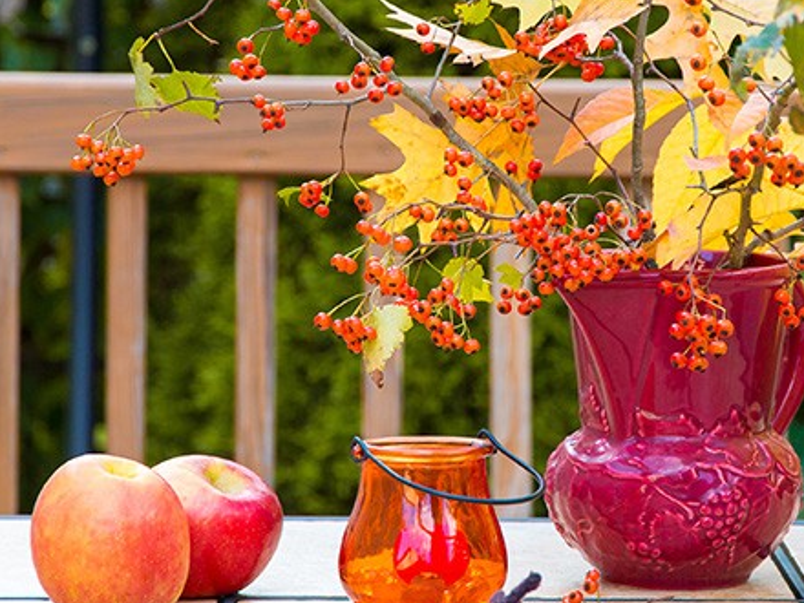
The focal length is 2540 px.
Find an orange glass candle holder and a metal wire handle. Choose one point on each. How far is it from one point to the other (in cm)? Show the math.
Orange glass candle holder: pixel (424, 530), depth ≈ 133.7 cm
Metal wire handle: pixel (452, 496), depth ≈ 132.8 cm
Gap across the image ≈ 2.4 cm
Depth gap = 133.7 - 132.8 = 0.9 cm
Straight-line distance = √(gap across the image² + depth gap²) = √(2.4² + 0.9²) = 2.6 cm
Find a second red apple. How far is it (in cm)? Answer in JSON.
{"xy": [223, 521], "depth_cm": 138.9}
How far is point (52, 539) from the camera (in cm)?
133.3
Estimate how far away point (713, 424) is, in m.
1.409
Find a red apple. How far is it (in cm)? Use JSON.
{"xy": [110, 539], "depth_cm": 132.4}
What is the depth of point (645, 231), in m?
1.407
